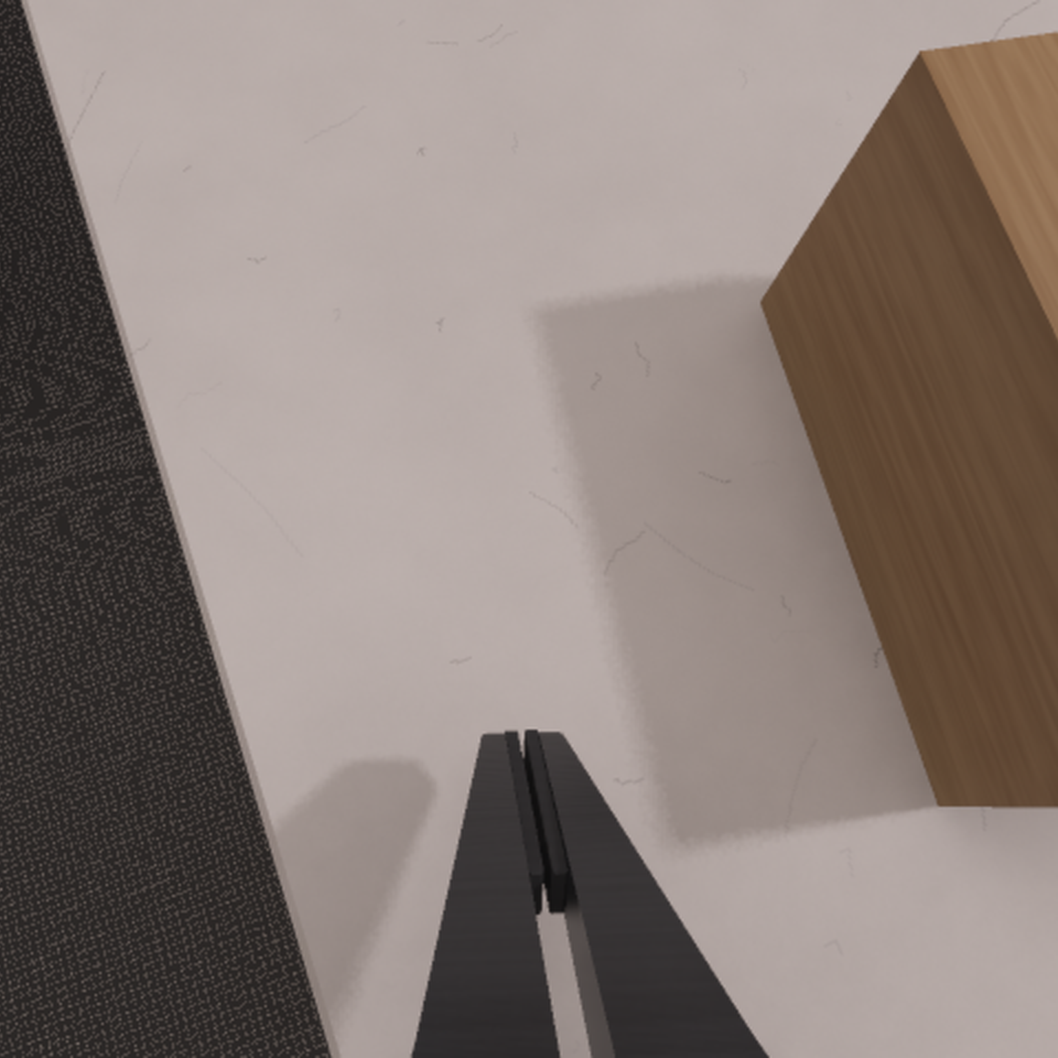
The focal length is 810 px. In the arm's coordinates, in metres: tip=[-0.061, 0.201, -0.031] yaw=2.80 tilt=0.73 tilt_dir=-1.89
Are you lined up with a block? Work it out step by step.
Block: at (995, 408)
Where the gripper would land, going straight down: (507, 756)
Error right in the image ≈ 0.077 m
Error up in the image ≈ 0.050 m
Image right, in the arm's axes = (cos(yaw), sin(yaw)) = (cos(2.80), sin(2.80)) = (-0.942, 0.335)
Image up, in the arm's axes = (-sin(yaw), cos(yaw)) = (-0.335, -0.942)
Move = error right · image right + error up · image up = 0.077 · (-0.942, 0.335) + 0.050 · (-0.335, -0.942) = (-0.089, -0.021) m
New position = tip + move = (-0.061, 0.201) + (-0.089, -0.021) = (-0.150, 0.180) m
Length of the move = √((-0.089)² + (-0.021)²) = 0.091 m
Lined up (within 0.02 m)? 0.091 ≥ 0.02, so no
